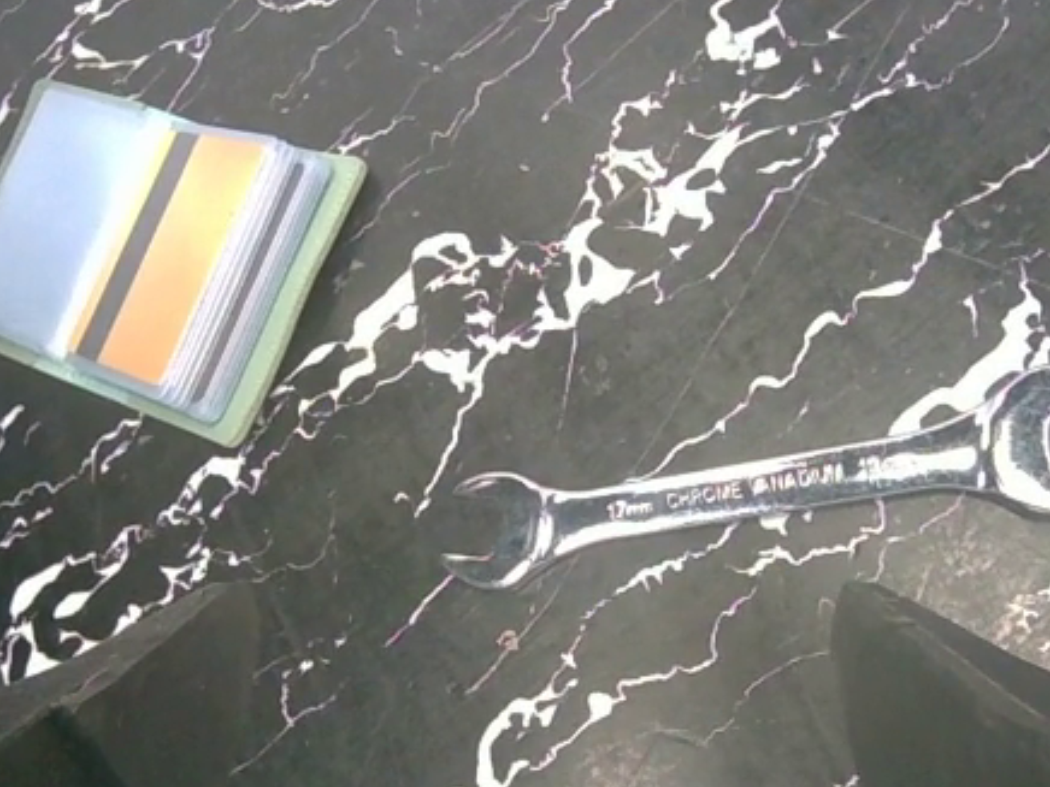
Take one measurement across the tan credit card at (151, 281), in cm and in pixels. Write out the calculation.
Real size ~ 8.7 cm
Edge pixels: (112, 370), (218, 135)
Size in pixels = sqrt((218 - 112)**2 + (370 - 135)**2) = 258 px
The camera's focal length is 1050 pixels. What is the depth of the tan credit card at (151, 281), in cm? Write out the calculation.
Distance from the camera = focal length * real size / size in pixels = 1050 * 8.7 / 258 = 35.4 cm
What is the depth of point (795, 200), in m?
0.295
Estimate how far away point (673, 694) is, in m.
0.275
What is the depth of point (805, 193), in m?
0.295
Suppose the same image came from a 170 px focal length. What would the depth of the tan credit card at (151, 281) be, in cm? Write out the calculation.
Distance from the camera = focal length * real size / size in pixels = 170 * 8.7 / 258 = 5.7 cm
